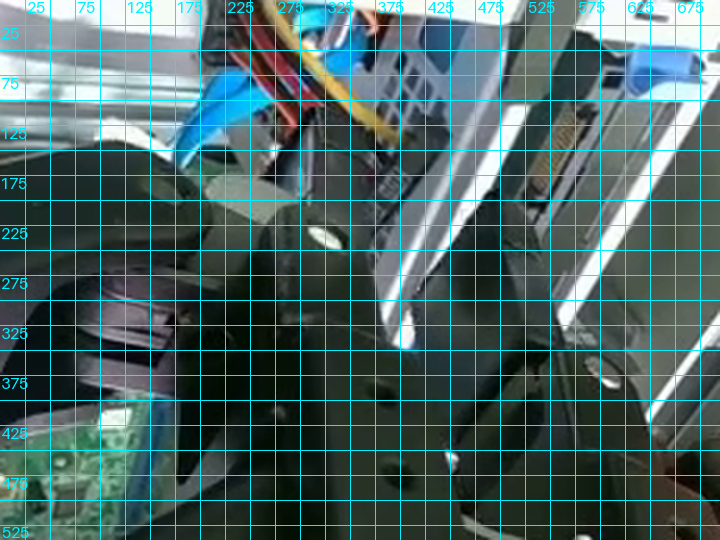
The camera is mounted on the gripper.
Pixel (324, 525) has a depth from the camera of 0.08 m.
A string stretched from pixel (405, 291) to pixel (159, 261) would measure 0.13 m.
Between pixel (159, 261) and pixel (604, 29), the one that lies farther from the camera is pixel (604, 29).
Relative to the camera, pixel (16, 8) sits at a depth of 0.30 m.
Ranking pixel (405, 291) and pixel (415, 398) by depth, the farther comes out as pixel (405, 291).
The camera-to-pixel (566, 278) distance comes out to 0.24 m.
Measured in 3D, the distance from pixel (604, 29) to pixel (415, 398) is 0.10 m.
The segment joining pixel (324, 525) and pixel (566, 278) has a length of 0.17 m.
